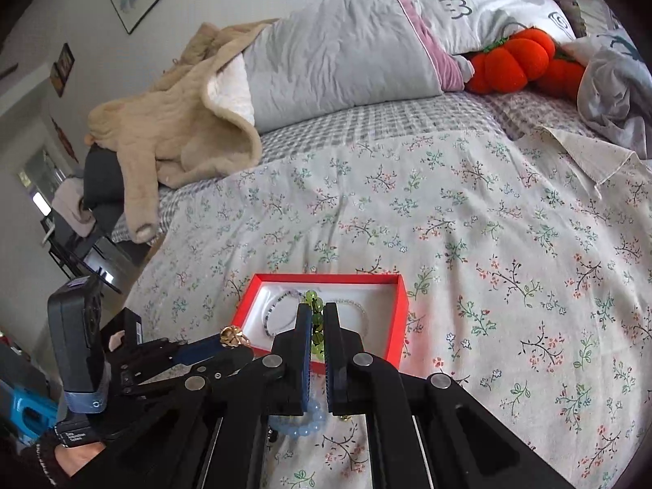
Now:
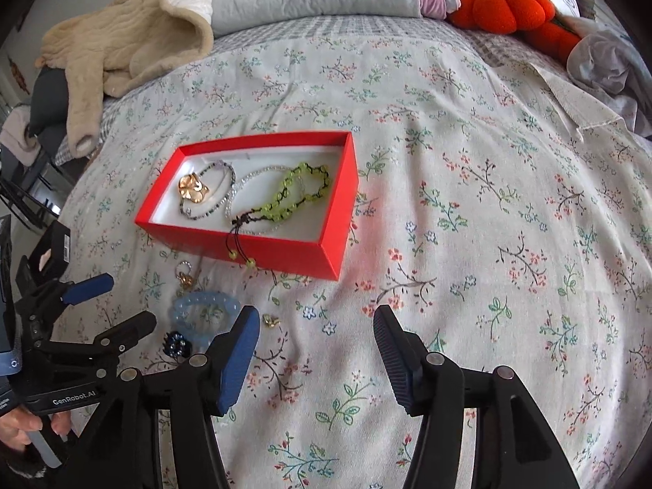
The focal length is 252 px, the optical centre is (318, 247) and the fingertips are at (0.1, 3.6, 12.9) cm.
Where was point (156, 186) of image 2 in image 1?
[241, 309]
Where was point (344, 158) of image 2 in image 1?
[398, 296]
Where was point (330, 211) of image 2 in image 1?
[391, 339]
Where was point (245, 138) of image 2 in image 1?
[315, 275]
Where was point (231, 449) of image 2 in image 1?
out of view
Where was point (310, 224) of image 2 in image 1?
[375, 346]
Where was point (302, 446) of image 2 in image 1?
out of view
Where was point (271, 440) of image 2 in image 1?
out of view
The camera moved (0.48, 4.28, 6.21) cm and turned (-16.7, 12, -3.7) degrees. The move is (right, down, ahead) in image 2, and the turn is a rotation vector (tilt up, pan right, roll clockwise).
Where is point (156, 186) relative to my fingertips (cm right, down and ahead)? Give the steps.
Match in image 1: (241, 309)
Lens distortion: too large to triangulate
Depth by eye ≈ 19.8 cm
Right of the camera ≈ -15.3 cm
Down from the camera ≈ -5.8 cm
Offset = (right, down, depth) - fingertips = (-15.3, -5.8, 19.8) - (0.1, 3.6, 12.9) = (-15.4, -9.4, 6.9) cm
Between the fingers? no
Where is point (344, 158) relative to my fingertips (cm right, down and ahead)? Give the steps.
Match in image 1: (398, 296)
Lens distortion: too large to triangulate
Depth by eye ≈ 15.1 cm
Right of the camera ≈ 1.6 cm
Down from the camera ≈ -5.6 cm
Offset = (right, down, depth) - fingertips = (1.6, -5.6, 15.1) - (0.1, 3.6, 12.9) = (1.5, -9.2, 2.2) cm
Between the fingers? no
